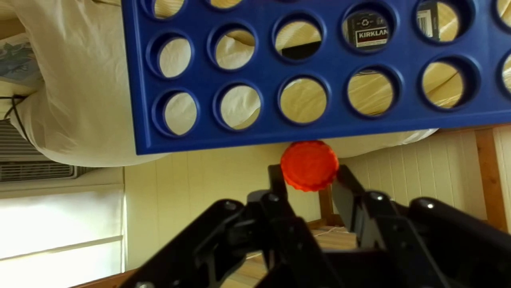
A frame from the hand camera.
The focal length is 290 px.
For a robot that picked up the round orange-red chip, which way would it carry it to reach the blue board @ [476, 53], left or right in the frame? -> right
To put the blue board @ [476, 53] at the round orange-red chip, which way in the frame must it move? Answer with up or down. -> down
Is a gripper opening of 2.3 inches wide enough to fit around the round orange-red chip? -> yes
